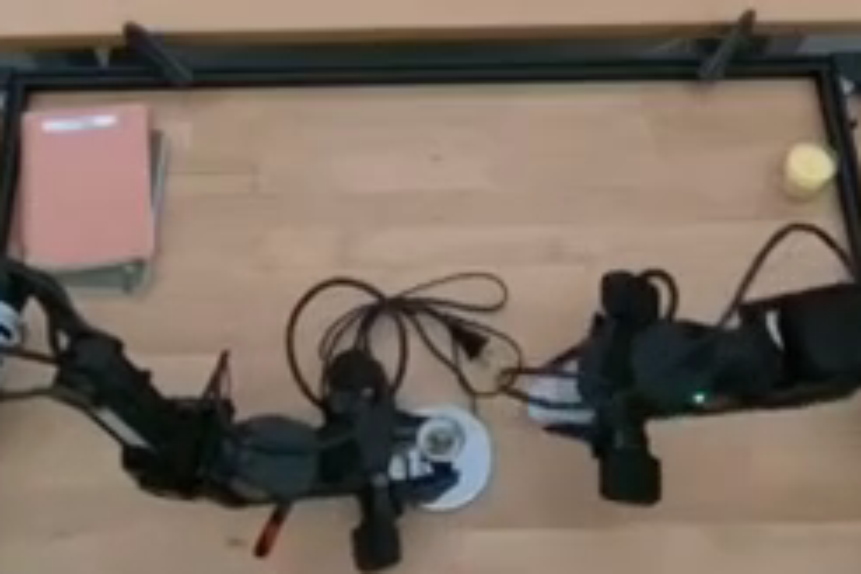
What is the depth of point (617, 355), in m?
0.853
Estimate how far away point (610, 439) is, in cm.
89.9
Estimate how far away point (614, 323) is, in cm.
92.2
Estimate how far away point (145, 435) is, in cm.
82.3
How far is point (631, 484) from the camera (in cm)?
86.5
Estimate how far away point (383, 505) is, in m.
0.936
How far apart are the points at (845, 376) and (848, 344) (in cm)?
2.5
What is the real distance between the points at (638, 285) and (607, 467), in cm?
15.4
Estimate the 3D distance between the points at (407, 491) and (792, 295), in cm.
35.8
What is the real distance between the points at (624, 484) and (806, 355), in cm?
17.4
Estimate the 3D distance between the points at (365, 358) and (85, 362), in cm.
29.3
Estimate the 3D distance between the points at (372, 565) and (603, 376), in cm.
25.3
